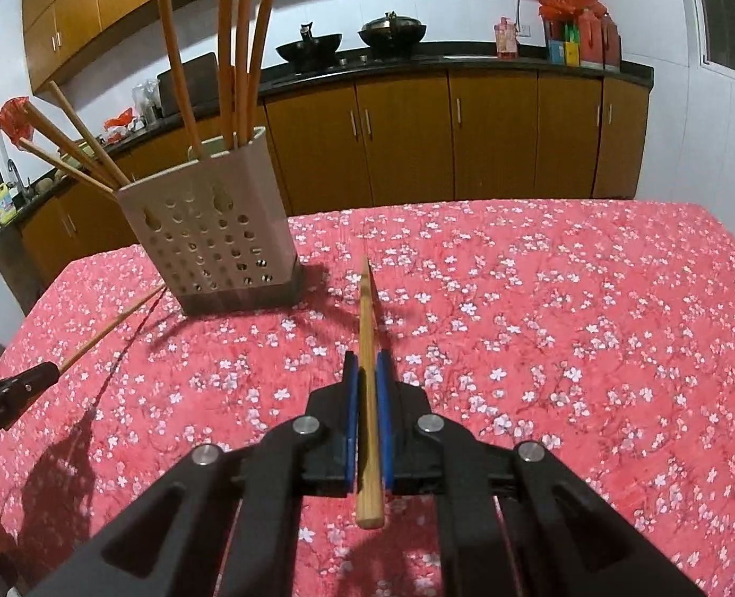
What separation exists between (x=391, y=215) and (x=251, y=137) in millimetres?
210

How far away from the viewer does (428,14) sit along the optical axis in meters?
1.223

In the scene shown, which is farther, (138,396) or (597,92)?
(597,92)

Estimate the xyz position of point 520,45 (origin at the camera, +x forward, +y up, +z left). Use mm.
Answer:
(1288, 1431, -883)

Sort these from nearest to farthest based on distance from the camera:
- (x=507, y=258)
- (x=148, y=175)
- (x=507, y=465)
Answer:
1. (x=507, y=465)
2. (x=507, y=258)
3. (x=148, y=175)

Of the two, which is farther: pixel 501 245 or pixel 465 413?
pixel 501 245

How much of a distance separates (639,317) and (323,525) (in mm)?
281

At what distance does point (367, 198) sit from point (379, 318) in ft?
4.087

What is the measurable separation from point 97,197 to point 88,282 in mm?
1459

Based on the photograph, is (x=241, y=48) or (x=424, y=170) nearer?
(x=241, y=48)

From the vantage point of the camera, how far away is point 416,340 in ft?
0.760

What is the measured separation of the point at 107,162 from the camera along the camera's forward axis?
174mm

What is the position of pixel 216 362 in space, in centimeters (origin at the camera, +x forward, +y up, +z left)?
(23.8, -5.2, 12.0)

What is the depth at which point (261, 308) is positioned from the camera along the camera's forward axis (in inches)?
11.02

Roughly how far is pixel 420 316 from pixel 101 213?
1.928m

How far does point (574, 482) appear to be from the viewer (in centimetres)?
5.2

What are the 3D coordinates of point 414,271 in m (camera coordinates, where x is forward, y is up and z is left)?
(0.291, 0.024, -0.042)

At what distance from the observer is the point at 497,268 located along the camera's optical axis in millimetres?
279

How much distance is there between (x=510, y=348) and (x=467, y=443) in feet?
0.537

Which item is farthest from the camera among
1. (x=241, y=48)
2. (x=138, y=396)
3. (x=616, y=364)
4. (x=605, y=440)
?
(x=138, y=396)

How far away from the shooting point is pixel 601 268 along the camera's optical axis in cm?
25.7

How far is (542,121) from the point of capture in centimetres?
113.7

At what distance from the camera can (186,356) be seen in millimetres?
247
